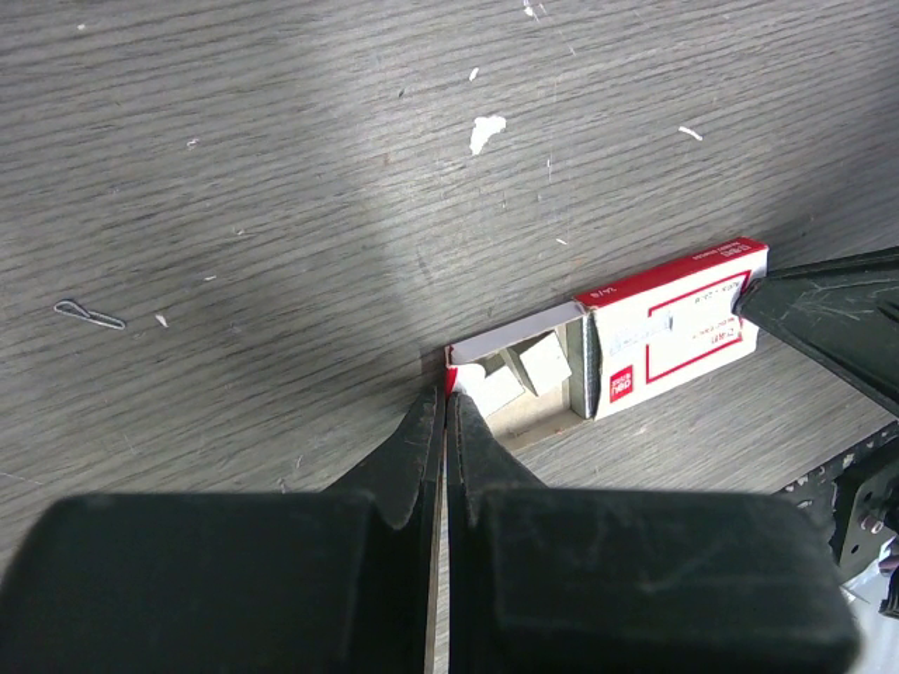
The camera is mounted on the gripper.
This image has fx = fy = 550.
**Question:** In gripper-forward terms, how far away is the box at pixel (585, 358) from the tips? Reply in plain English.
**Answer:** 13 mm.

**Question:** In gripper-forward terms, how far away is the red label at pixel (620, 382) from the tips? Reply in plain English.
**Answer:** 12 mm.

**Question:** How far across, left or right, is the box at pixel (585, 358) from the jaws? Reply in plain English.
**Answer:** For the box at pixel (585, 358): 40 mm right.

**Question:** Is the gripper more to the left than the red label at pixel (620, 382) is?
**Answer:** yes

